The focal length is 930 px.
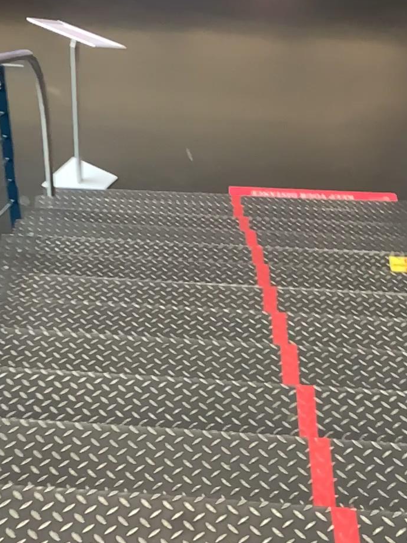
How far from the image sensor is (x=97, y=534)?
179cm

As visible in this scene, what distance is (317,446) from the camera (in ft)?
6.90

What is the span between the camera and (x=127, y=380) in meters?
2.57

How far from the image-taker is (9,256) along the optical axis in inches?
153

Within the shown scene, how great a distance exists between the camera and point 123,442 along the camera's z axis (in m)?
2.19

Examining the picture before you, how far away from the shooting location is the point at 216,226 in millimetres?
4602

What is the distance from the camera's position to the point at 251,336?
3.02 metres

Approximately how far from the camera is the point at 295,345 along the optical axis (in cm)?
299

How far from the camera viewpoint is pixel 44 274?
3624mm

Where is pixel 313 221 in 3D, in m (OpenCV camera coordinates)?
(0.56, -0.25, 4.86)
